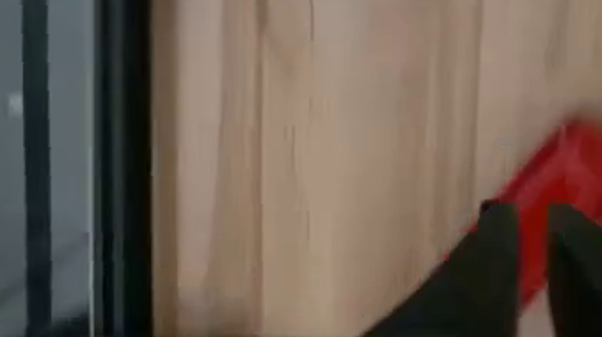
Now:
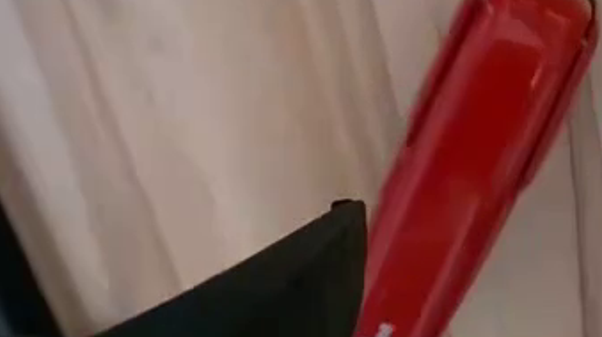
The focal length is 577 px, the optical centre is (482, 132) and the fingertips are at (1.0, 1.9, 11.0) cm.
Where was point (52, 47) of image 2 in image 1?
[236, 83]
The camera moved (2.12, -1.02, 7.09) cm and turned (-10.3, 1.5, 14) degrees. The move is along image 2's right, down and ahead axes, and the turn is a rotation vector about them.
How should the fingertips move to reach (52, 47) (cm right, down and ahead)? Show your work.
Same point in image 1: (236, 83)
Lens distortion: small
Corrected for the turn = (236, 83) rotated by (10.3, -1.5, -14) degrees = (195, 42)
Disparity in x = 195 - 52 = 143 px
Pixels from centre = 195 - 482 = -287 px
Depth = (focal length * move right - pixels from centre * move ahead) / disparity = (577 * 2.12 - (-287) * 7.09) / 143 = (1223.24 - (-2034.83)) / 143 = 3258.07 / 143 = 22.8 cm
Right of the camera: about -17.3 cm
Down from the camera: about -3.4 cm
From the fingertips = (right, down, depth) - fingertips = (-17.3, -3.4, 22.8) - (1.0, 1.9, 11.0) = (-18.3, -5.3, 11.8) cm
Is that point where the fingertips would close? no
